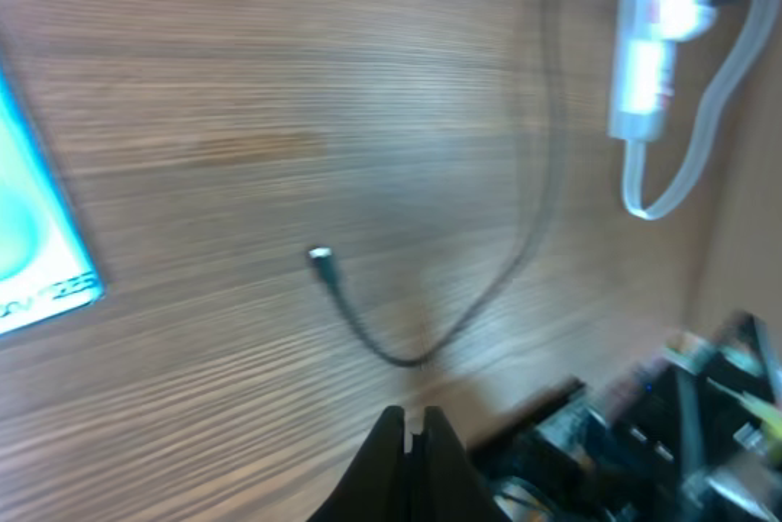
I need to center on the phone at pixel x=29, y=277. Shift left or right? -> left
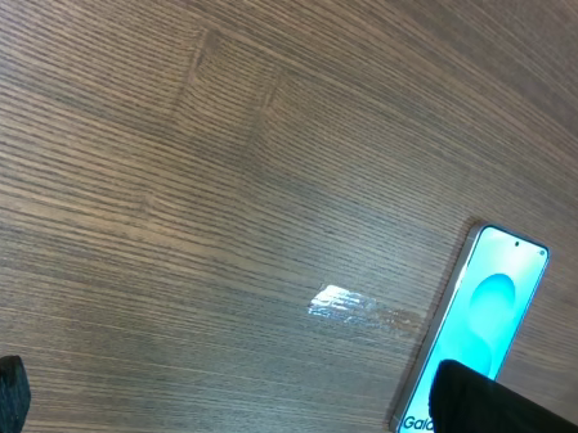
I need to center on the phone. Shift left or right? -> right
